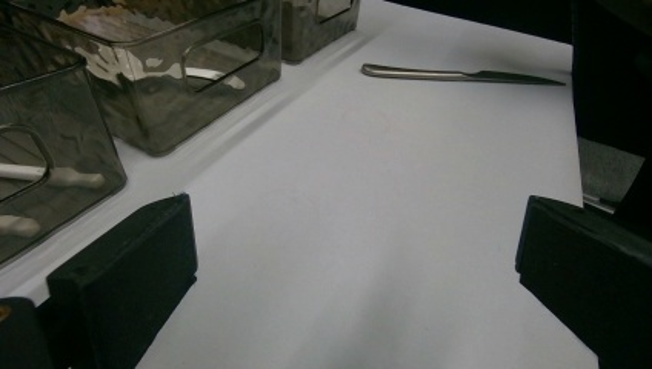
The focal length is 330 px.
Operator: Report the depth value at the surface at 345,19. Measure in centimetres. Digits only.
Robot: 39.1
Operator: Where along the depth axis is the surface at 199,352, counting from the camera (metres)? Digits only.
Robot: 0.142
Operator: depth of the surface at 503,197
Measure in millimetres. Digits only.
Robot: 231
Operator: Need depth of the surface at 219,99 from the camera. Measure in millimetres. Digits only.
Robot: 250
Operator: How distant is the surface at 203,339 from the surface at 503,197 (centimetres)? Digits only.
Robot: 20.5
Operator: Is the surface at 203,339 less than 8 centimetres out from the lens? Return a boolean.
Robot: False
